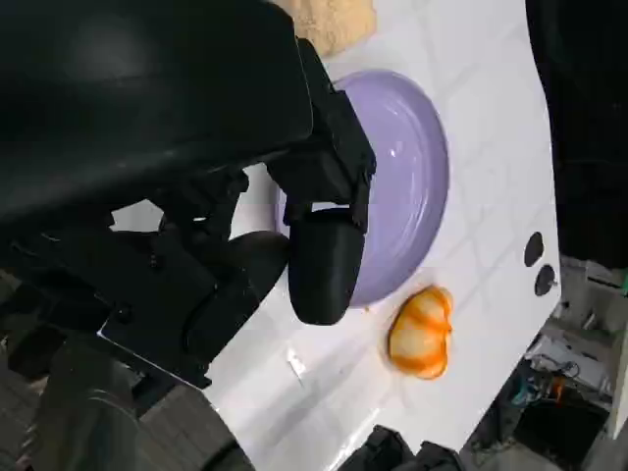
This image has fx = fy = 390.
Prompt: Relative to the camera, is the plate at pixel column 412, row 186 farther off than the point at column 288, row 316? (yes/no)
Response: Yes

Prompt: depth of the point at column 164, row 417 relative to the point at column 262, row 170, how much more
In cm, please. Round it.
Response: Roughly 77 centimeters

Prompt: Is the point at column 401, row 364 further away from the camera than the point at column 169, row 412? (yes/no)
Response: No

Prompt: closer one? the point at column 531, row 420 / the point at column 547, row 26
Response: The point at column 547, row 26

